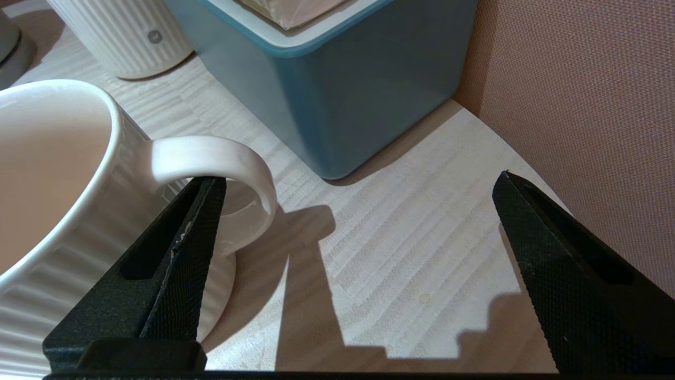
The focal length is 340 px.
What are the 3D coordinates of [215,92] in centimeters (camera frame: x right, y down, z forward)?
(-9.2, -7.5, 25.4)

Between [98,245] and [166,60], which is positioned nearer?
[98,245]

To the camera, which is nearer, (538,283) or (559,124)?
(538,283)

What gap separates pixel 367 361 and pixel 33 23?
1.622ft

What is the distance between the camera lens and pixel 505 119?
0.219m

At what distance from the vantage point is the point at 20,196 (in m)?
0.134

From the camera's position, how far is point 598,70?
15.7 centimetres

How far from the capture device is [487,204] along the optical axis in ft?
0.568

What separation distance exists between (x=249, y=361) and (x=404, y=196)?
109mm

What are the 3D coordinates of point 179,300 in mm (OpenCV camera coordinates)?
(-36, 25, 76)

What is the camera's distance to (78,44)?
1.095 feet

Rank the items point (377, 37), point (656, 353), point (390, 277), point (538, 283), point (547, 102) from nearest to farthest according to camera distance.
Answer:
point (656, 353) → point (538, 283) → point (377, 37) → point (390, 277) → point (547, 102)

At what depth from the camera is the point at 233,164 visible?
0.110m

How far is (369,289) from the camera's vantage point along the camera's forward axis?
0.159 m

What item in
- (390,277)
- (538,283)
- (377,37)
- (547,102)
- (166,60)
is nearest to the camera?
(538,283)

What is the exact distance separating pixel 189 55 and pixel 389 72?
0.208 m

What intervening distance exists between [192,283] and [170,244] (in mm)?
11

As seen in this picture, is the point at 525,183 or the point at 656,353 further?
the point at 525,183

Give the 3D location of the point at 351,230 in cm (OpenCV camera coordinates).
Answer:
(0.7, 2.0, 17.7)

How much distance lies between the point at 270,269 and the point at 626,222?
208 mm

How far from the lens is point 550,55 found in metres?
0.170

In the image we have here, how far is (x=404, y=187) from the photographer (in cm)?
18.6

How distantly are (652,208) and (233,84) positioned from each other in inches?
9.81
